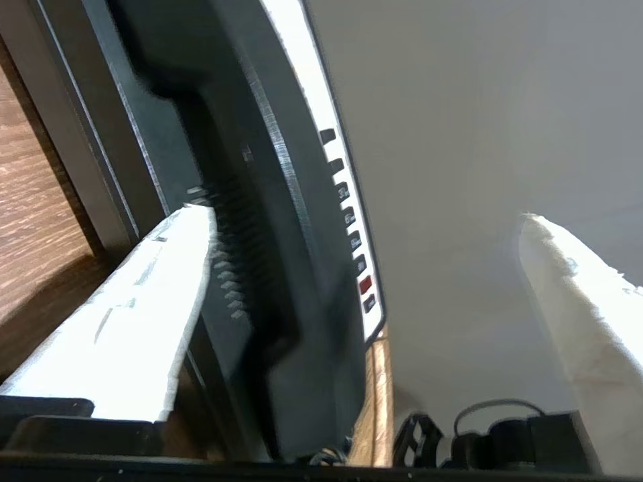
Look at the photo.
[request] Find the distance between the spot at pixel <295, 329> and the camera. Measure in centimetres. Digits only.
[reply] 16.8
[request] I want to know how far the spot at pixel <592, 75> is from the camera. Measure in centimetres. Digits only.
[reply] 64.6
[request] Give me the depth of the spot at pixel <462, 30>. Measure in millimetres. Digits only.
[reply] 674
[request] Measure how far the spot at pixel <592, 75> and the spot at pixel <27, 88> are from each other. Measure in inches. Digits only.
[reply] 28.7
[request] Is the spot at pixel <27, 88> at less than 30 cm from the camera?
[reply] Yes
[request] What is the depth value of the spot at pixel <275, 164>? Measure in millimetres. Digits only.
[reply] 155
